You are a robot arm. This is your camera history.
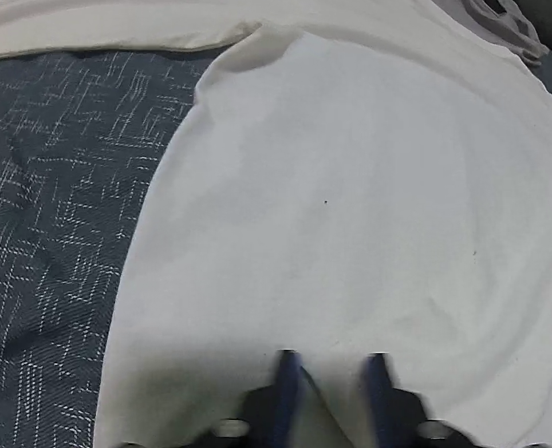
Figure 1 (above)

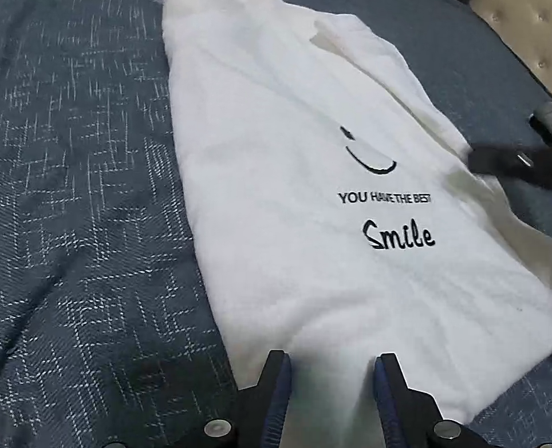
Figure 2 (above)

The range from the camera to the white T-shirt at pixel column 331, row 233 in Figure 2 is 133 millimeters.
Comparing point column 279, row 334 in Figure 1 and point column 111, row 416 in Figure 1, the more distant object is point column 279, row 334 in Figure 1.
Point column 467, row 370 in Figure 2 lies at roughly 122 millimeters from the camera.
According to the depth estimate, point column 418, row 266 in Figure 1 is 137 millimeters from the camera.
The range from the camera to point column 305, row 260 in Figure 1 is 126 millimeters.
